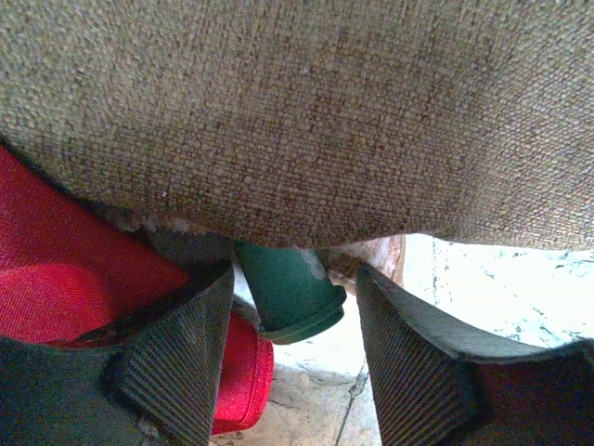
Measure the straight-line distance from point (x=168, y=45) to point (x=578, y=193). Give it in centimetres.
8.7 cm

Where along the depth axis is point (x=235, y=274), counting from the camera? Give it in centimetres.
15.1 cm

how much further is point (x=406, y=307) than point (x=282, y=203) from the cam
Give it in centimetres.
3.3 cm

